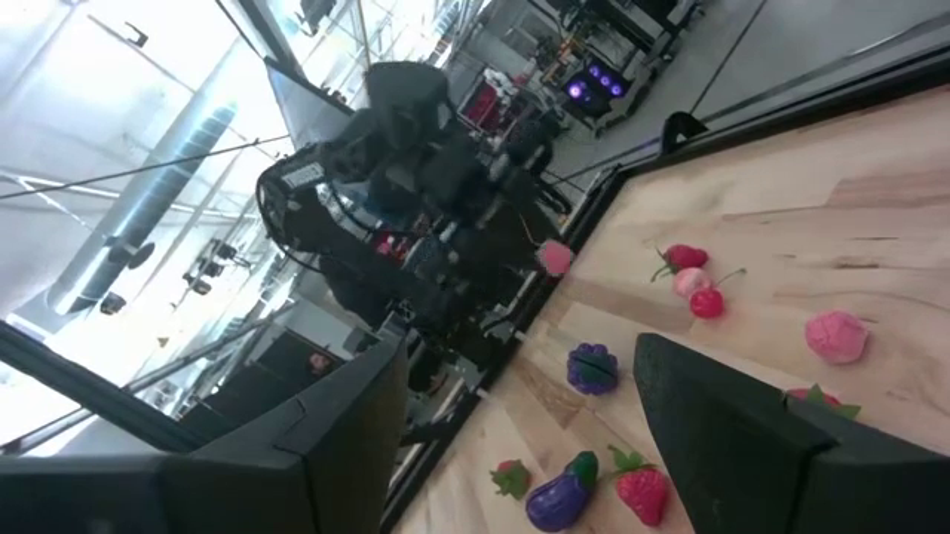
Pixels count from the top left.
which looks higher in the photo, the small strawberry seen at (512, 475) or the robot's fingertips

The robot's fingertips.

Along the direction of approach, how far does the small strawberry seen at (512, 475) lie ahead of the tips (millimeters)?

279 millimeters.

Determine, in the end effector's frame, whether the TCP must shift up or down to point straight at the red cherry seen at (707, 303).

Down.

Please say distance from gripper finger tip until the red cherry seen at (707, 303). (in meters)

0.32 meters.

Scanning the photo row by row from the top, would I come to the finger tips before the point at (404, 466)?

Yes.

